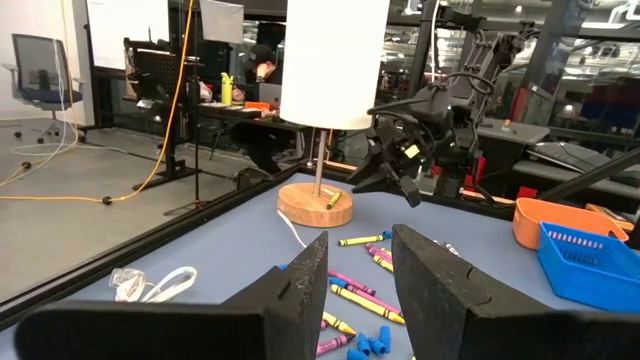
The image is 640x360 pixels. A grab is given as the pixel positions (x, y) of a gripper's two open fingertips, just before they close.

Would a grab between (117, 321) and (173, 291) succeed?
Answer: No

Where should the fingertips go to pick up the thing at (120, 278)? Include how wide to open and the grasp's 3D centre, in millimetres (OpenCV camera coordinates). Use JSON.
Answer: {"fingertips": [[104, 306], [157, 286]], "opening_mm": 50, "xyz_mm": [-195, 115, 328]}

